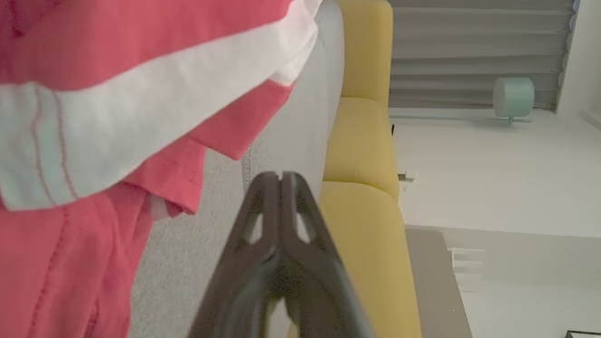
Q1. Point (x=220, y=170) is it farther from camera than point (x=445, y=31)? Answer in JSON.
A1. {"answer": false}

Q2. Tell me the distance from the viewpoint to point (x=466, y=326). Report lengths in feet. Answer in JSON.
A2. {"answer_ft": 5.0}

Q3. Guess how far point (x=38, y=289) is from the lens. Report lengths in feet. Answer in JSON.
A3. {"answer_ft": 0.4}

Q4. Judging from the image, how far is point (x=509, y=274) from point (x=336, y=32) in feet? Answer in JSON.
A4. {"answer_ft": 4.7}

